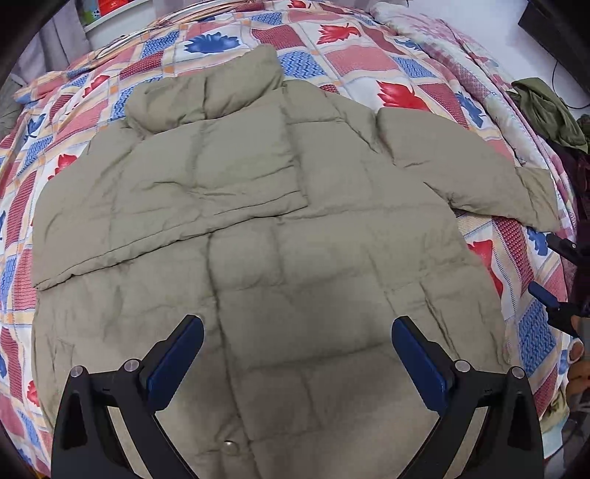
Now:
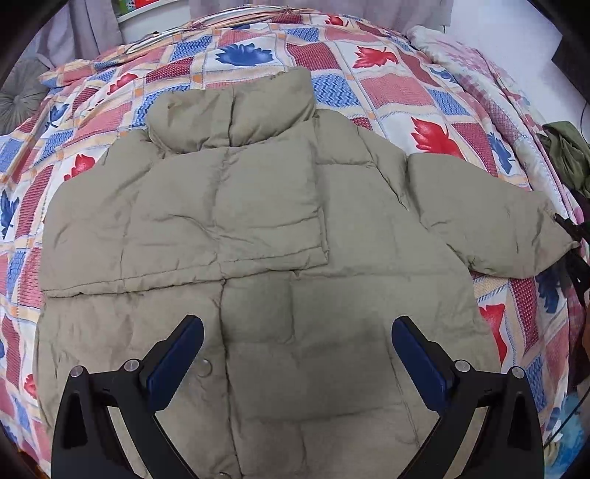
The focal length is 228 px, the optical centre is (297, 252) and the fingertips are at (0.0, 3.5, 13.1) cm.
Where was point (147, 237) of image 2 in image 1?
[135, 207]
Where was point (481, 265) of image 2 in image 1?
[460, 201]
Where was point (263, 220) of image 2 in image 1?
[242, 175]
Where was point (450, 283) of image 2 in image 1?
[432, 217]
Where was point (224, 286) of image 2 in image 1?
[210, 238]
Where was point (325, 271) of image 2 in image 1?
[306, 213]
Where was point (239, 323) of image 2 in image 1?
[227, 270]
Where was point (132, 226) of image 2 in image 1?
[119, 200]
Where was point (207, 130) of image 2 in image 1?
[184, 108]
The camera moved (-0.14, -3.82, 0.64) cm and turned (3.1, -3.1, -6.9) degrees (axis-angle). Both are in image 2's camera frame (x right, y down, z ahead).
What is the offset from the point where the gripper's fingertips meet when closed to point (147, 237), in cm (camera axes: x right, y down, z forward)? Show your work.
Match in image 1: (135, 207)
Lens distortion: too large to triangulate
Depth ≈ 18.1 cm
Right of the camera ≈ -14.0 cm
Down from the camera ≈ -1.4 cm
From the fingertips = (right, down, depth) - fingertips = (-14.0, -1.4, 18.1) - (0.0, 3.5, 13.1) = (-14.0, -4.9, 5.0) cm
Between the fingers? no
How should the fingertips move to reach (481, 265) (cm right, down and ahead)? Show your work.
Match in image 1: (460, 201)
Lens distortion: too large to triangulate
Depth ≈ 19.0 cm
Right of the camera ≈ 20.2 cm
Down from the camera ≈ 1.4 cm
From the fingertips = (right, down, depth) - fingertips = (20.2, 1.4, 19.0) - (0.0, 3.5, 13.1) = (20.2, -2.1, 5.9) cm
Between the fingers? no
